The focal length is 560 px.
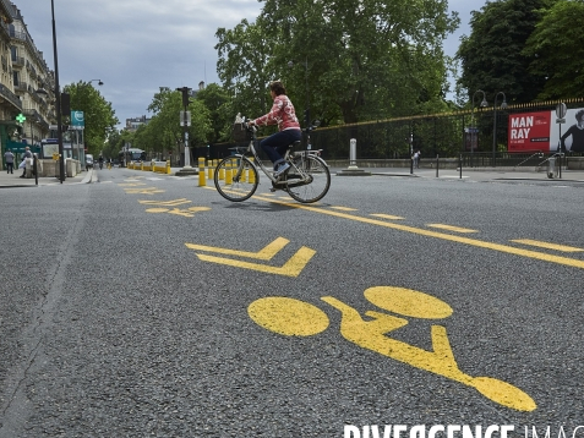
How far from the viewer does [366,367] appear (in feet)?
6.89

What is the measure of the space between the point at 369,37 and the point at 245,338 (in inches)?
1441

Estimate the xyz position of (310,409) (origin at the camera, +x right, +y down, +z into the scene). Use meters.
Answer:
(0.06, 0.61, 1.79)

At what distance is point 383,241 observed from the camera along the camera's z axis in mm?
5051

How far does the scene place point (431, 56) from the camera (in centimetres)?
4017

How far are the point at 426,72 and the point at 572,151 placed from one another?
1933 cm

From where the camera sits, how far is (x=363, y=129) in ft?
109

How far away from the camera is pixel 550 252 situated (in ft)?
14.4

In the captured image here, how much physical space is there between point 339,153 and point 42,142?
72.5 feet

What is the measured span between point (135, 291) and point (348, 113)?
3882 centimetres

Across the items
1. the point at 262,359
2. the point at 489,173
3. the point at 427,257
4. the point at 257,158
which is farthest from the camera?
the point at 489,173

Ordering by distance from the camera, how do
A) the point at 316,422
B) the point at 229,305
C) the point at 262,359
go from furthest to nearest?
the point at 229,305 → the point at 262,359 → the point at 316,422

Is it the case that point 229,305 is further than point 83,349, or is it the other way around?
point 229,305

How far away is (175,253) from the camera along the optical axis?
4572 millimetres

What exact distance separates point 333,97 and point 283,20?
258 inches

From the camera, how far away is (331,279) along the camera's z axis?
141 inches

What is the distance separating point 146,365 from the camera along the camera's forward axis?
7.11 feet

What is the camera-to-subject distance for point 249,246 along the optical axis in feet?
16.1

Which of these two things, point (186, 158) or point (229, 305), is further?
point (186, 158)

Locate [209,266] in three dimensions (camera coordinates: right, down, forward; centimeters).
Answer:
(-60, 34, 405)

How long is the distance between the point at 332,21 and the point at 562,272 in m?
35.2

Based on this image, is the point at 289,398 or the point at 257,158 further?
the point at 257,158

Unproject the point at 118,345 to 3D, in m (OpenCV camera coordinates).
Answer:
(-0.74, 0.54, 2.39)
